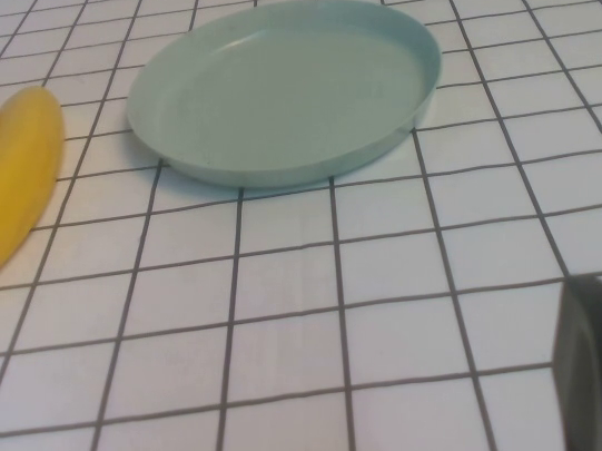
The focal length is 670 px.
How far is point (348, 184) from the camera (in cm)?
35.4
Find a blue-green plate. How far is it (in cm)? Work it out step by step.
Position in the image: (284, 88)
Edges: (134, 132), (440, 56)
Apparent size = √((440 - 134)² + (132 - 56)²) = 315 px
True size ≈ 18.3 cm
Distance from the camera = focal length · true size / apparent size = 670 · 18.3 / 315 = 38.9 cm
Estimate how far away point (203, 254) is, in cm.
32.9
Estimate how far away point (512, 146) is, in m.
0.363
